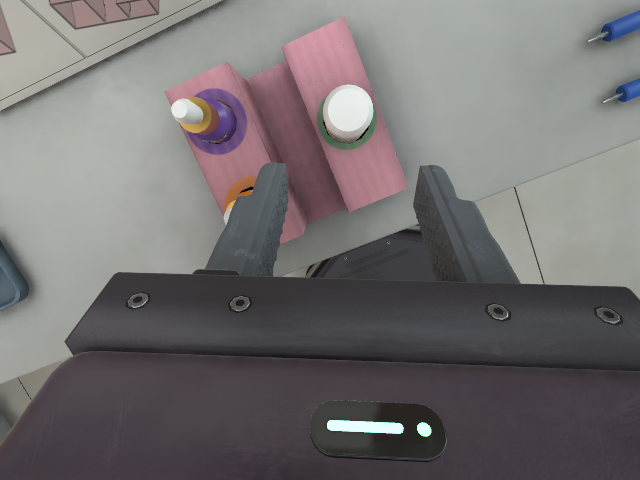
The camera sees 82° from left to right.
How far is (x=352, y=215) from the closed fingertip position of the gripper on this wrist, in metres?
0.137

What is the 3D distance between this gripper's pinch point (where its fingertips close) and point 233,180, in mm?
110

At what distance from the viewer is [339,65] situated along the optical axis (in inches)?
9.61

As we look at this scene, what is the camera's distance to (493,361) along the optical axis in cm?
6.3

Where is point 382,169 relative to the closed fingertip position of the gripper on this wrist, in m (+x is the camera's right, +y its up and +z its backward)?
(0.030, 0.025, -0.095)

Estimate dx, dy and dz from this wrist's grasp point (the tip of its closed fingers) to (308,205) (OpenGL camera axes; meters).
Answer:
(-0.023, 0.003, -0.134)

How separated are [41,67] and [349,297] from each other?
31.7 cm

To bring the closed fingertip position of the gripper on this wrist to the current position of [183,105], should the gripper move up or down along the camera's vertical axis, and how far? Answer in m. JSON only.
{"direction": "up", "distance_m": 0.042}

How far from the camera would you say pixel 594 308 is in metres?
0.072

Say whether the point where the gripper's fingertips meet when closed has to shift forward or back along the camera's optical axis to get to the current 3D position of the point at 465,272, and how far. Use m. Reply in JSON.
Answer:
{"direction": "back", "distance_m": 0.062}

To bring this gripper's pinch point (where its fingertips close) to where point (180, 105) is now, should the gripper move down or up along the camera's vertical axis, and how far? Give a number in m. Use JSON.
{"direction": "up", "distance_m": 0.042}

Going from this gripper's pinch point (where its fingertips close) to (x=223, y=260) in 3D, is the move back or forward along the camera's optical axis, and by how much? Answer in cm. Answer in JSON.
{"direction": "back", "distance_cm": 5.8}

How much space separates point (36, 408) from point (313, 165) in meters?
0.251

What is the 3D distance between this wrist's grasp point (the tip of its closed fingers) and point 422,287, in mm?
92

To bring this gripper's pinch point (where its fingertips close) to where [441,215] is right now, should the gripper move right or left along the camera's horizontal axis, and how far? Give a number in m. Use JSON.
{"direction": "right", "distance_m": 0.027}

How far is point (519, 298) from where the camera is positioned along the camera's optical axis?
0.242 ft

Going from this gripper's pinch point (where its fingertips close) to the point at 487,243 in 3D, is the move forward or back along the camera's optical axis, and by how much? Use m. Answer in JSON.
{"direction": "back", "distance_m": 0.052}

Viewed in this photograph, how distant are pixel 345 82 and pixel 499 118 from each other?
0.124 meters

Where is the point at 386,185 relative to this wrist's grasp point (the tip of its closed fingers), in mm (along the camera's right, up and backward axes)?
(33, 14, -97)

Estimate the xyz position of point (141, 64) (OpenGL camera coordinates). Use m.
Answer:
(-0.137, 0.135, -0.281)
